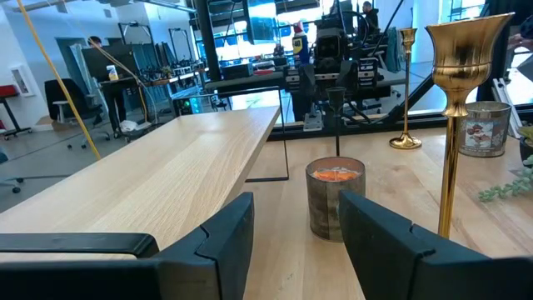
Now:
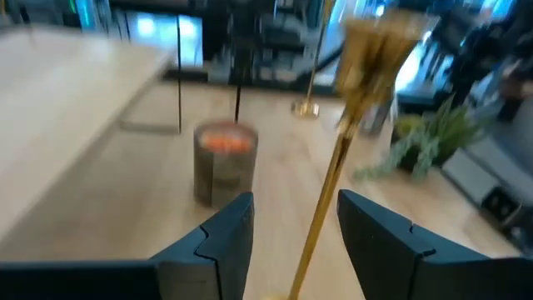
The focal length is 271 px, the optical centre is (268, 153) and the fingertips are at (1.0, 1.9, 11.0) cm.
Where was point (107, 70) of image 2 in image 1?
[234, 132]
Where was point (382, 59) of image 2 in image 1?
[471, 42]
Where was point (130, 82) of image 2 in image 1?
[253, 135]
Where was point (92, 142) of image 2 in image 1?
[235, 184]
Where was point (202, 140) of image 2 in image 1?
[313, 173]
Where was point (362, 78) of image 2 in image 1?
[458, 63]
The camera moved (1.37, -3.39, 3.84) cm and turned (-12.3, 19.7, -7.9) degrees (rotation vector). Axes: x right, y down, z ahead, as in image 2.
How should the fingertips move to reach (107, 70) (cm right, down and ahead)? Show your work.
Match in image 1: (234, 132)
Lens distortion: small, but the point shifts too little to triangulate reliably
Depth by eye ≈ 27.7 cm
Right of the camera ≈ -16.7 cm
Down from the camera ≈ -8.6 cm
Offset = (right, down, depth) − fingertips = (-16.7, -8.6, 27.7) − (1.0, 1.9, 11.0) = (-17.7, -10.5, 16.7) cm
Between the fingers? no
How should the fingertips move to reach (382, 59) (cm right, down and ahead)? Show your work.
Match in image 1: (471, 42)
Lens distortion: small
Corrected for the turn = (471, 42) rotated by (12.3, -19.7, 7.9) degrees = (378, 17)
Shift in y = 17 − 59 = -42 px
Pixels from centre = 17 − 153 = -136 px
Depth = (focal length × move down − pixels from centre × move ahead) / shift = (271 × (-3.39) − (-136) × 3.84) / (-42) = (-918.69 − (-522.24)) / (-42) = -396.45 / (-42) = 9.4 cm
Right of the camera = (x − centre x) × depth / focal length = (382 − 268) × 9.4 / 271 = 4.0 cm
Down from the camera = (y − centre y) × depth / focal length = (59 − 153) × 9.4 / 271 = -3.3 cm
Offset = (right, down, depth) − fingertips = (4.0, -3.3, 9.4) − (1.0, 1.9, 11.0) = (3.0, -5.2, -1.6) cm
Between the fingers? no
